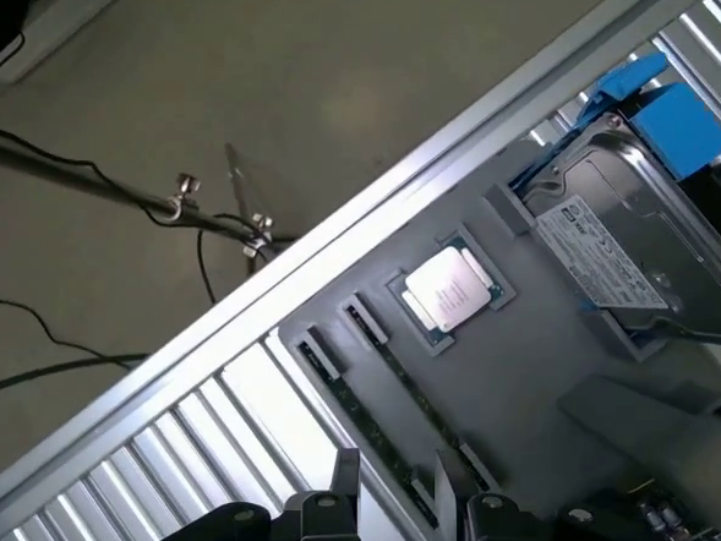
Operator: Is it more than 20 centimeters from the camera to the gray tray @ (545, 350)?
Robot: Yes.
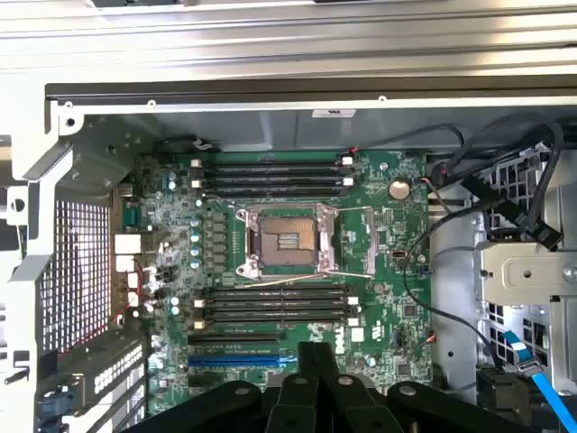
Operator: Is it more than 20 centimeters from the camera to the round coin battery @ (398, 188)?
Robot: Yes.
